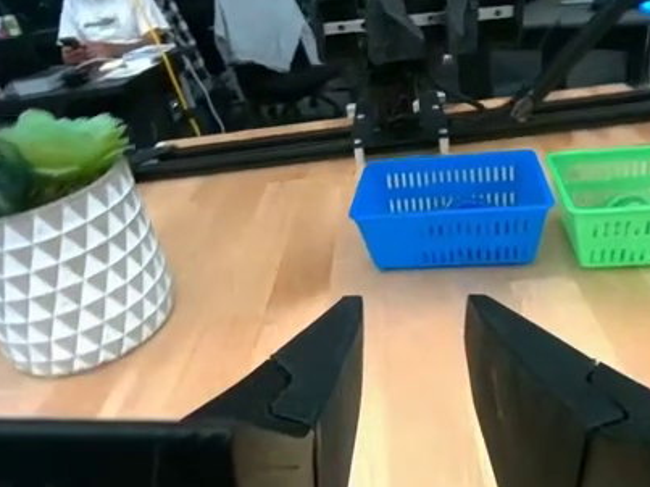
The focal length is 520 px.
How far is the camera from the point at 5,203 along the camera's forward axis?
329 millimetres

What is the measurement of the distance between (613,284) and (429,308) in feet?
0.44

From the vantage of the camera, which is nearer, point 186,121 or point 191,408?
point 191,408

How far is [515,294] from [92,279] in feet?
0.97

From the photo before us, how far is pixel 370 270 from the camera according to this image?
0.44m

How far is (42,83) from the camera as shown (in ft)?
6.15

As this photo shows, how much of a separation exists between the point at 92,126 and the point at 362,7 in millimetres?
240

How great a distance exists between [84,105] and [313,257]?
162.6cm

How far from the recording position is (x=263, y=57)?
9.554ft

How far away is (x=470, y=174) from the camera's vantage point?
46.9 centimetres

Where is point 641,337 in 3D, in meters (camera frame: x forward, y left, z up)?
(0.314, -0.198, -0.059)

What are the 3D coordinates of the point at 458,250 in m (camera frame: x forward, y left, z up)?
(0.401, -0.105, -0.006)

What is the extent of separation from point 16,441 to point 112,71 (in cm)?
213.5

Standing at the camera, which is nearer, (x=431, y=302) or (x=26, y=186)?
(x=26, y=186)

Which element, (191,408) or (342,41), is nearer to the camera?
(191,408)

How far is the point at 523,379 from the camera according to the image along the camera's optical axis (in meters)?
0.07

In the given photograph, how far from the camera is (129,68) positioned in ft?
6.40

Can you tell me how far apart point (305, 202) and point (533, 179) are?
0.24 meters

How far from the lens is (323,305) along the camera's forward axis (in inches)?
15.90

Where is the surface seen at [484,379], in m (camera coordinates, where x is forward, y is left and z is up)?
(0.090, -0.028, -0.024)

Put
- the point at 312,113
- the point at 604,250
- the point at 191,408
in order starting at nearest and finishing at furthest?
1. the point at 191,408
2. the point at 604,250
3. the point at 312,113

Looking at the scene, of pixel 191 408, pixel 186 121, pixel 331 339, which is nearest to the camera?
pixel 331 339

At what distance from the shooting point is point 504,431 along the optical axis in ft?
0.27
